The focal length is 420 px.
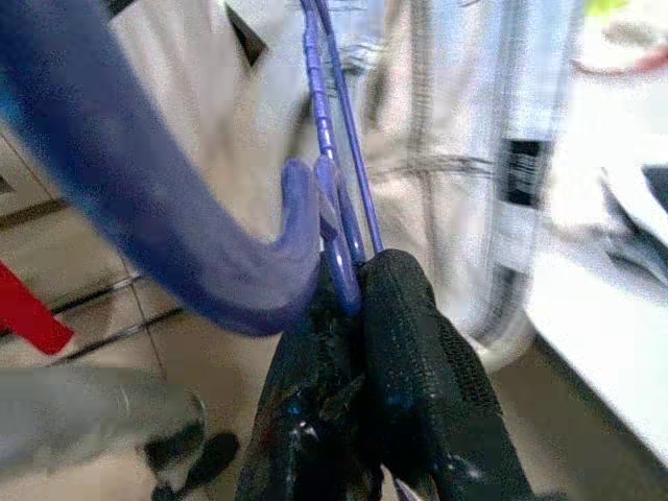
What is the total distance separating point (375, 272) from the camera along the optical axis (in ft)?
0.255

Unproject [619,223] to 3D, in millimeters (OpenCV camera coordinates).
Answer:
(202, -15, 298)

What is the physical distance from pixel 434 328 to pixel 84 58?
2.21 inches

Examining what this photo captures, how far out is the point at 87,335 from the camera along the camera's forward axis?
0.874 meters

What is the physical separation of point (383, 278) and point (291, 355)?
0.022m

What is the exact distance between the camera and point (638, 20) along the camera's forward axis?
41.2cm

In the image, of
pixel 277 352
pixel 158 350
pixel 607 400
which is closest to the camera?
pixel 277 352

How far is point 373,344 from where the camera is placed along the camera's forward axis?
6.5cm

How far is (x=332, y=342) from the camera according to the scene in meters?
0.065

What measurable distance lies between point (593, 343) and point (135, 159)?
32.7 cm

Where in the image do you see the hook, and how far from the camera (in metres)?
[167, 209], 0.049 metres

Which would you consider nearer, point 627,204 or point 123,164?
point 123,164

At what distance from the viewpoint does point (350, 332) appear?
0.225ft

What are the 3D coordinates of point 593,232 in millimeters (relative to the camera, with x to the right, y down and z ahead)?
(181, -9, 295)

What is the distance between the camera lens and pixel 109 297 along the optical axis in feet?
3.038

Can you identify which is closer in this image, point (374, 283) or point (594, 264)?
point (374, 283)

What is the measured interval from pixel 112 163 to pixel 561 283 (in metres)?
0.316

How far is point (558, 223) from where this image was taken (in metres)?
0.299
